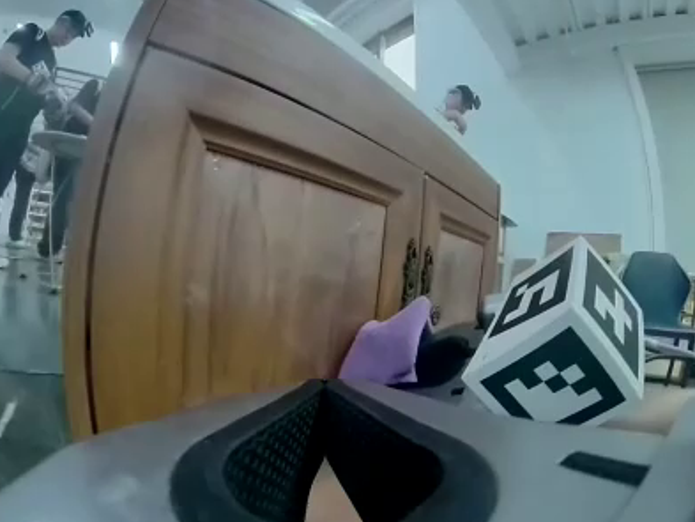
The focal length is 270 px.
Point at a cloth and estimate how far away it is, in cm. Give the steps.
Position in the image: (381, 356)
Opposite edges: (359, 332), (418, 346)
Size in the image = sqrt((418 - 359)^2 + (346 - 332)^2) = 61 px
Physical size: about 4.9 cm
Distance = focal length * physical size / size in the image = 270 * 4.9 / 61 = 21.7 cm
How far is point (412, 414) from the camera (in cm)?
7.5
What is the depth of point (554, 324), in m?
0.085
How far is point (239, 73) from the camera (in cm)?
15.2
